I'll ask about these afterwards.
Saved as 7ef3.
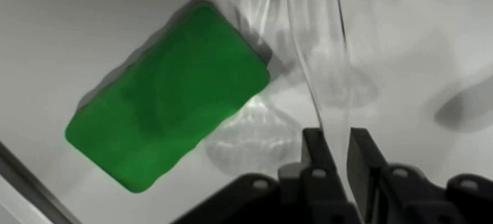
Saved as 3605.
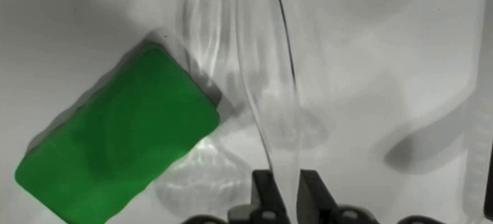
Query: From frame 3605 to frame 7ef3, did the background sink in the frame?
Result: No
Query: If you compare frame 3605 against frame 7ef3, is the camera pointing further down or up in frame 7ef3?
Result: Down
